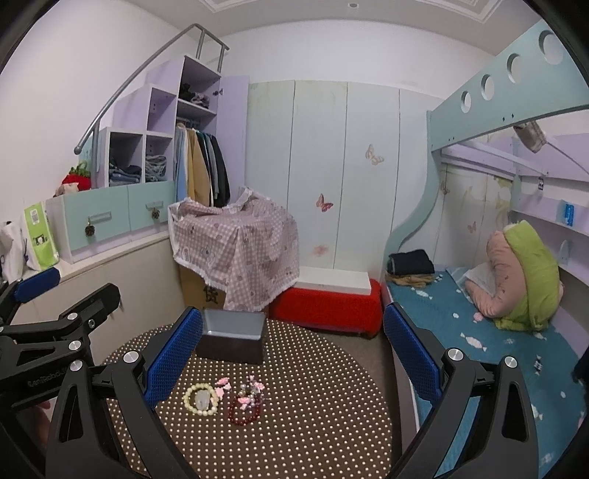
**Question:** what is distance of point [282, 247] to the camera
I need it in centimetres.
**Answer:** 150.0 centimetres, roughly.

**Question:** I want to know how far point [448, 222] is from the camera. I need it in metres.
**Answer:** That's 1.431 metres.

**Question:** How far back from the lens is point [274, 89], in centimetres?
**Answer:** Its depth is about 150.8 centimetres.

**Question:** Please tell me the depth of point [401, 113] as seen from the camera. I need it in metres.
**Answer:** 1.331 metres or so.

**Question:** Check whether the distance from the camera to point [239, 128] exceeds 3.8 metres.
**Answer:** No

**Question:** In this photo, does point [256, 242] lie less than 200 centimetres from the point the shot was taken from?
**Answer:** Yes

